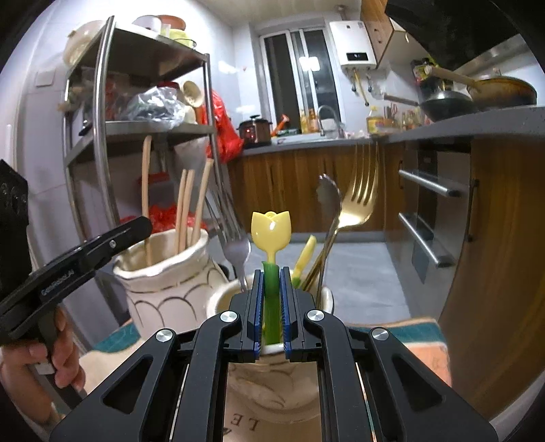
Query: Compute the depth of point (104, 168) in camera coordinates. In millimetres, please.
Result: Roughly 378 millimeters
Query: How long would a straight line from point (284, 282) to point (424, 300) be, in millimetres?
Result: Roughly 796 millimeters
Query: Which sits closer to the camera, point (284, 282) or point (259, 161), in this frame?
Result: Point (284, 282)
Query: Could you check if point (424, 300) is closer to the camera than 400 millimeters?
Result: Nope
Query: how far apart point (253, 87) and point (298, 397)
In millimetres, please.
Result: Roughly 2200 millimeters
Query: What's the camera's distance to point (370, 299), in millimetres?
Result: Roughly 943 millimeters
Query: depth of point (298, 397)
In millimetres, please.
Result: Roughly 100 millimeters
